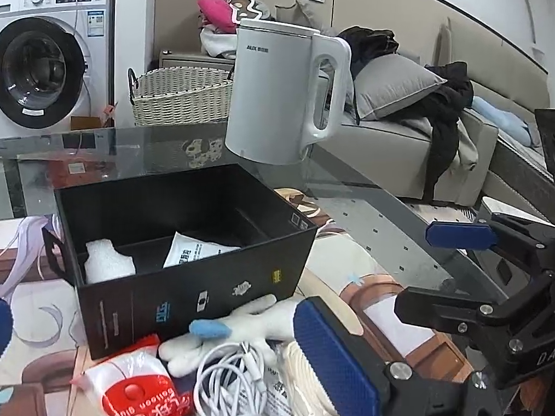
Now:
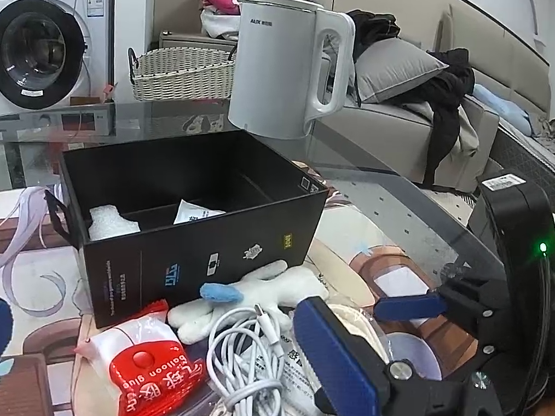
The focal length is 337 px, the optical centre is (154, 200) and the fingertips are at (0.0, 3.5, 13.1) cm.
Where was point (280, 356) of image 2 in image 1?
[263, 391]
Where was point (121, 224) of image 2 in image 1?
[115, 260]
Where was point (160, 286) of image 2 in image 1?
[151, 322]
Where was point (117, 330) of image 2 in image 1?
[110, 364]
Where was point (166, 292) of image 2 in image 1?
[157, 327]
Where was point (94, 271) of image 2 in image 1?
[88, 309]
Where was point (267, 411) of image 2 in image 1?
out of view
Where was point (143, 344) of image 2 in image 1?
[134, 377]
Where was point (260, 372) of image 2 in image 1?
[243, 407]
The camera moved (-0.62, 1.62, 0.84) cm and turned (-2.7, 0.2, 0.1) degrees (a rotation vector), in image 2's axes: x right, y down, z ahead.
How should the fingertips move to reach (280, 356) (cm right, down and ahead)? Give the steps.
In image 1: (263, 391)
Lens distortion: noticeable, but triangulation still works here
Without the rotation = (263, 391) rotated by (2.7, -0.2, -0.1) degrees = (259, 370)
Disparity in x = 259 - 280 = -21 px
Pixels from centre = 259 - 154 = 105 px
Depth = (focal length * move right - pixels from centre * move ahead) / disparity = (337 * (-0.62) - 105 * 0.84) / (-21) = (-208.94 - 88.2) / (-21) = -297.14 / (-21) = 14.1 cm
Right of the camera ≈ 6.0 cm
Down from the camera ≈ 7.5 cm
Offset = (right, down, depth) - fingertips = (6.0, 7.5, 14.1) - (0.0, 3.5, 13.1) = (6.0, 4.0, 1.0) cm
Is that point where the fingertips would close? no
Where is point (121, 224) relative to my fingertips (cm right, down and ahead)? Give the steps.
In image 1: (115, 260)
Lens distortion: small
Without the rotation = (115, 260) rotated by (2.7, -0.2, -0.1) degrees = (114, 244)
Disparity in y = 244 - 224 = 20 px
Pixels from centre = 244 - 200 = 44 px
Depth = (focal length * move down - pixels from centre * move ahead) / disparity = (337 * 1.62 - 44 * 0.84) / 20 = (545.94 - 36.96) / 20 = 508.98 / 20 = 25.4 cm
Right of the camera = (x - centre x) * depth / focal length = (121 - 154) * 25.4 / 337 = -2.5 cm
Down from the camera = (y - centre y) * depth / focal length = (224 - 200) * 25.4 / 337 = 1.8 cm
Offset = (right, down, depth) - fingertips = (-2.5, 1.8, 25.4) - (0.0, 3.5, 13.1) = (-2.5, -1.7, 12.3) cm
Is that point where the fingertips would close? no
